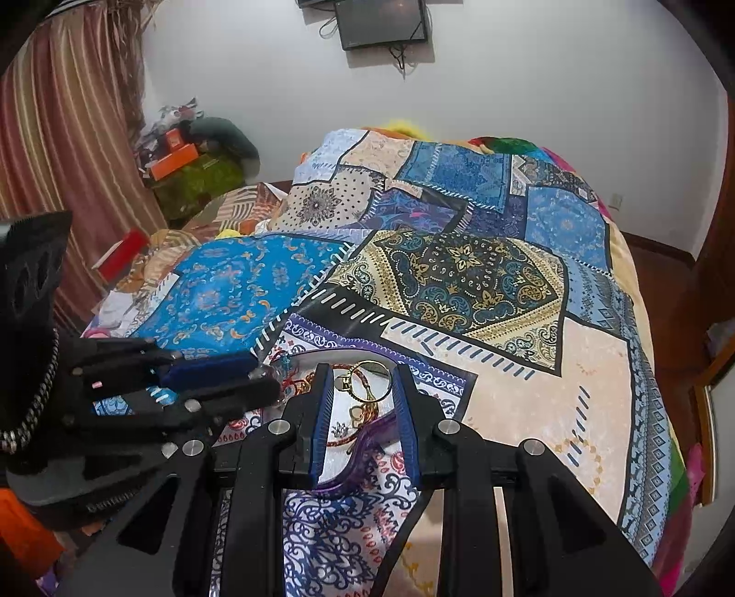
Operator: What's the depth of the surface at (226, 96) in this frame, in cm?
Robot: 124.2 centimeters.
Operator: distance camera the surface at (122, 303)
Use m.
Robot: 0.640 meters.
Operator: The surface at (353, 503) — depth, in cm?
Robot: 14.0 centimeters.
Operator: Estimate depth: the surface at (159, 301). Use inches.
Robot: 13.0 inches.
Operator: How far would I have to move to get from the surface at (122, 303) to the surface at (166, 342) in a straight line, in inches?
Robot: 25.6 inches.
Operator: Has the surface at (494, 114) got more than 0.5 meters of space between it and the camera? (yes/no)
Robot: Yes.
